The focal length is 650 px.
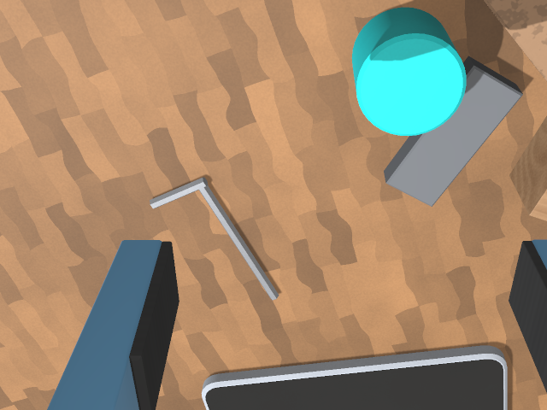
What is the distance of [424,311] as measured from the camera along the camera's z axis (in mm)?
286

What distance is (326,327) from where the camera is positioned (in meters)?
0.294

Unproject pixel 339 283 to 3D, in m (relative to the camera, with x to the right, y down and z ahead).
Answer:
(0.029, 0.034, 0.279)

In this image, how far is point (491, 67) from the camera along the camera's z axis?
0.224m

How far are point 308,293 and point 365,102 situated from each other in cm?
10.8

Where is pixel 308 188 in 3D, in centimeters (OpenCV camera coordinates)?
(1.4, -0.7, 25.5)

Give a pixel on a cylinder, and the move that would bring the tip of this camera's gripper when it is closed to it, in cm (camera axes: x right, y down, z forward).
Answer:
[407, 72], offset (2.6, -5.3, 6.9)

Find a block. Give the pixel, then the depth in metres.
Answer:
(454, 139), 0.228 metres

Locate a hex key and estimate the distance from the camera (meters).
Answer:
[225,223], 0.261 meters

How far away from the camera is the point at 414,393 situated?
0.991ft

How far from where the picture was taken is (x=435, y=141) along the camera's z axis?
0.229 m

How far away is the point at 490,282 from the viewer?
0.903 ft

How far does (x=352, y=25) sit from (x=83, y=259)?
14.9 cm

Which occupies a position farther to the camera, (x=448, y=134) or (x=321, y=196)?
(x=321, y=196)

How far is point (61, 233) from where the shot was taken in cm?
27.3

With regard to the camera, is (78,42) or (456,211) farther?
(456,211)

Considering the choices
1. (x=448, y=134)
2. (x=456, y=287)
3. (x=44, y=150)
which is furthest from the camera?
(x=456, y=287)

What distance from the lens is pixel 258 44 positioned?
225 millimetres

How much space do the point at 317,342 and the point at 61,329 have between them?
11.7 cm

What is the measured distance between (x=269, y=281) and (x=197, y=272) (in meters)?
0.031
